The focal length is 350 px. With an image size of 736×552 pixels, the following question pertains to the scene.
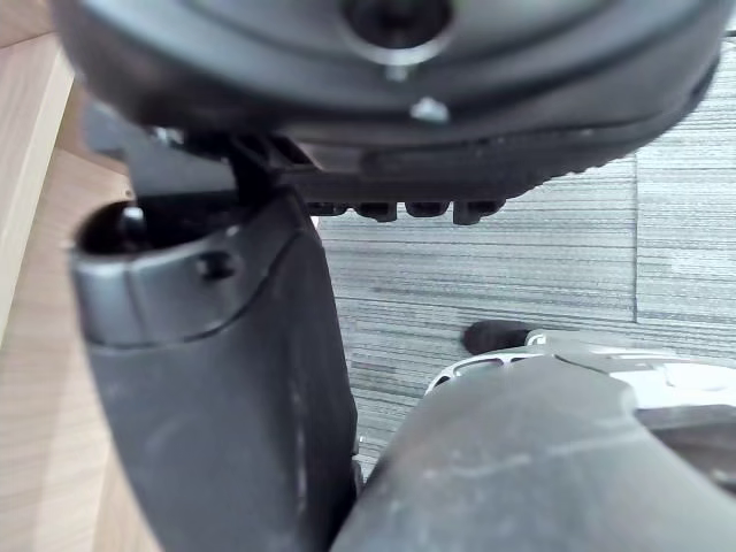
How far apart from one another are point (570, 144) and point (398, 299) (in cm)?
61.3

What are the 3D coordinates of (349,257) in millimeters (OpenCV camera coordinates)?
(-53, -50, 717)

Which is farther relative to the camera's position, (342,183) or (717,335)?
(717,335)

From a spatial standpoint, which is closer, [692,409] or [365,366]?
[692,409]

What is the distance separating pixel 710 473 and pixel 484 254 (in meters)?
0.57

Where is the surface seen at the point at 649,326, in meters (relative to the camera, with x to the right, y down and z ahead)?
(0.415, 0.068, 0.526)

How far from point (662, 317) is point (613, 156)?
1.982ft

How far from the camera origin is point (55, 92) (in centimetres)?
32.8

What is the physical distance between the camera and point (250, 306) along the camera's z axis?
5.0 cm

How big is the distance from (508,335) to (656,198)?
0.31 m

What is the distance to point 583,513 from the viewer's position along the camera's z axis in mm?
49

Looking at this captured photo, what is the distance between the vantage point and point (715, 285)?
1.648ft

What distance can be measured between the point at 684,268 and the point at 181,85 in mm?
681

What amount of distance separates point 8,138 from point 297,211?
0.46 m

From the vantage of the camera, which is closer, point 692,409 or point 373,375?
point 692,409

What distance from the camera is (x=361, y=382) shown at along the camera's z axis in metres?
0.68

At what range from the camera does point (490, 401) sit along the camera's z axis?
7.5cm

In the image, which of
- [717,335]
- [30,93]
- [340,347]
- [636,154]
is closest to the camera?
[340,347]

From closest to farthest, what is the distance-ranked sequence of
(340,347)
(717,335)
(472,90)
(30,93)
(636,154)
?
(472,90), (340,347), (30,93), (717,335), (636,154)

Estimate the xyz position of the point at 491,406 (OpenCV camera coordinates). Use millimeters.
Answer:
(25, 27, 74)

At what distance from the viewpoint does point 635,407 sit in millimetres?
76

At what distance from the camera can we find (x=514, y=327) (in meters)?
0.58

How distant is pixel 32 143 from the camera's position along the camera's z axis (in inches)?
12.60
